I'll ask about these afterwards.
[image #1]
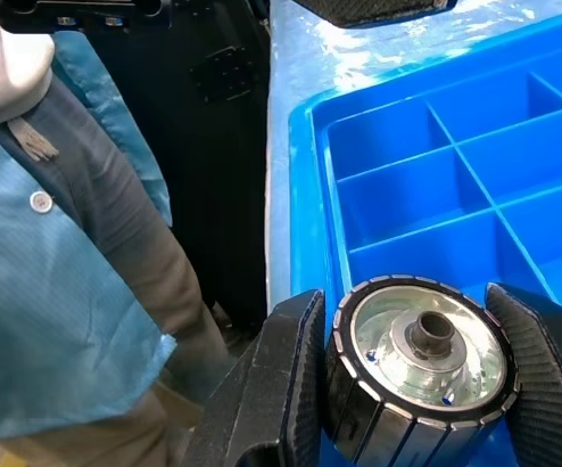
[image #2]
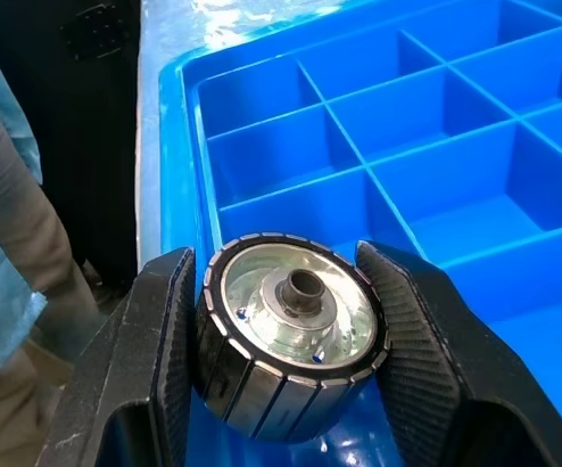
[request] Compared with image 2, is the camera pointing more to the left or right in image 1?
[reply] left
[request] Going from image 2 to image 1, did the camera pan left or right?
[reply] left
